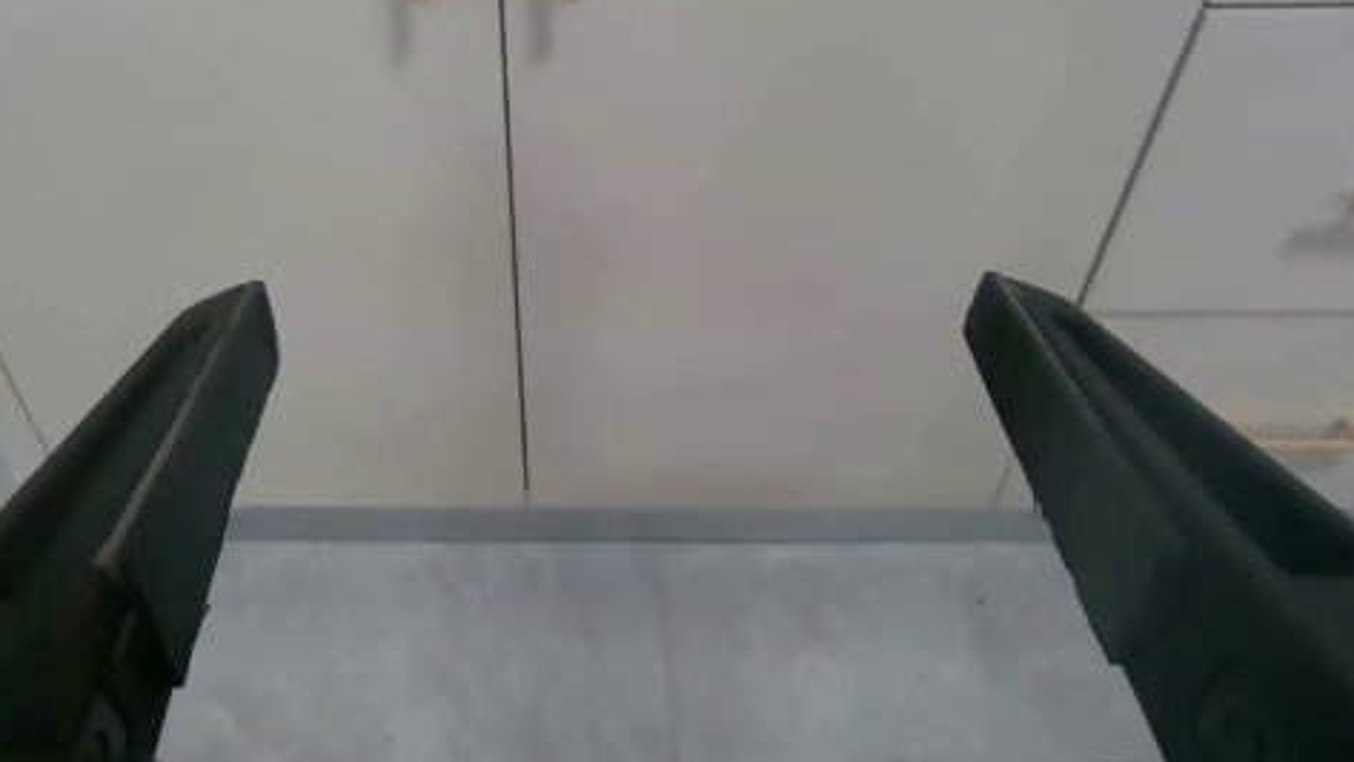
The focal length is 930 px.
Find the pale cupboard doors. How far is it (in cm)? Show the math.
Pixel: (791, 170)
Edges: (519, 164), (1126, 164)
Size in the image = 1126 - 519 = 607 px
Real size: about 39.7 cm
Depth = focal length * real size / size in the image = 930 * 39.7 / 607 = 60.8 cm
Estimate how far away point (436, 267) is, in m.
0.65
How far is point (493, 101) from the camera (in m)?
0.57
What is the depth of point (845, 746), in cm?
75.3
